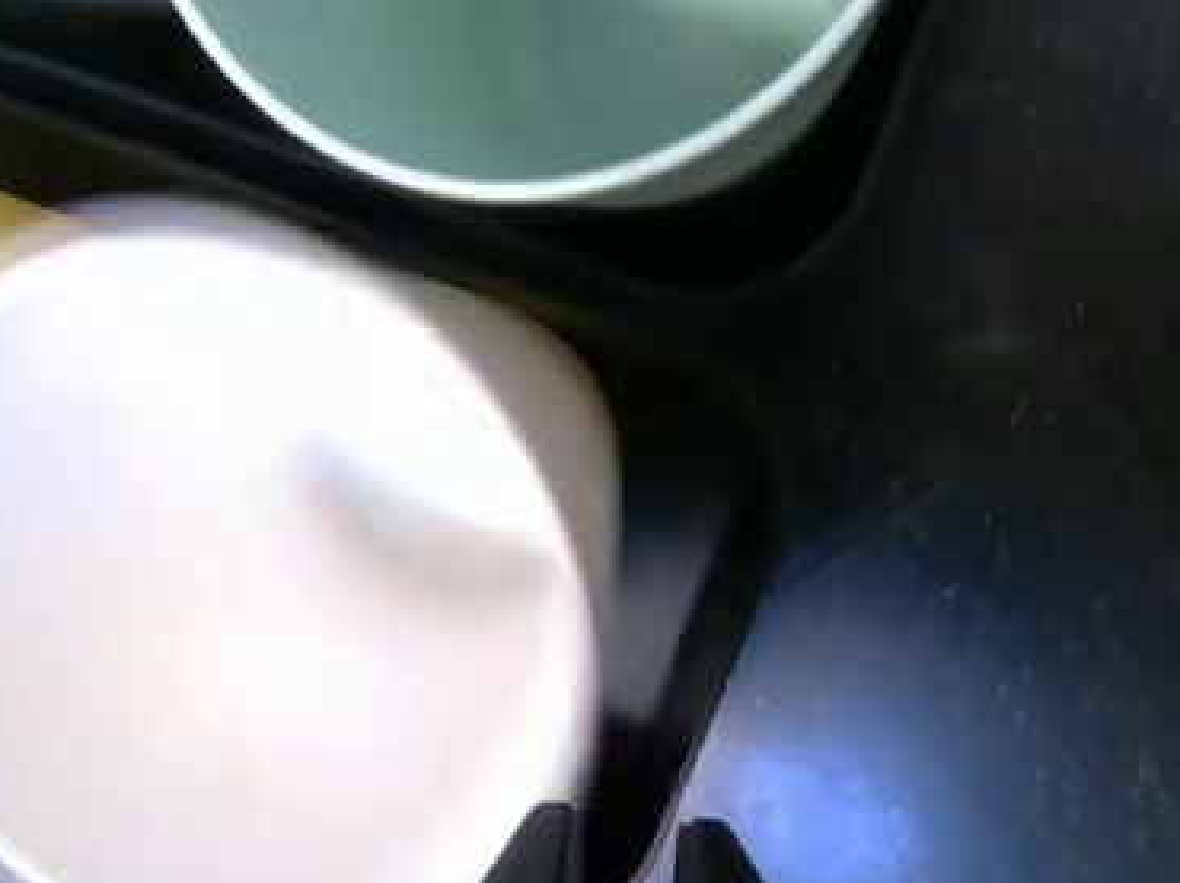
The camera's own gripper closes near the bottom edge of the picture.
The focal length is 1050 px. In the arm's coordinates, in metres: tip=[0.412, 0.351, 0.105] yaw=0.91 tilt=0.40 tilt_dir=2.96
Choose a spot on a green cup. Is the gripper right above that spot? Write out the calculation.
Green cup: at (518, 62)
Spot straight below the gripper: (717, 653)
Error right in the picture ≈ -0.032 m
Error up in the picture ≈ 0.090 m
Picture right, in the arm's axes = (cos(yaw), sin(yaw)) = (cos(0.91), sin(0.91)) = (0.614, 0.790)
Picture up, in the arm's axes = (-sin(yaw), cos(yaw)) = (-0.790, 0.614)
Move = error right × picture right + error up × picture up = -0.032 × (0.614, 0.790) + 0.090 × (-0.790, 0.614) = (-0.091, 0.030) m
Goal = tip + move = (0.412, 0.351) + (-0.091, 0.030) = (0.321, 0.381) m
Distance to move = √((-0.091)² + 0.030²) = 0.096 m
Lined up (within 0.02 m)? 0.096 ≥ 0.02, so no
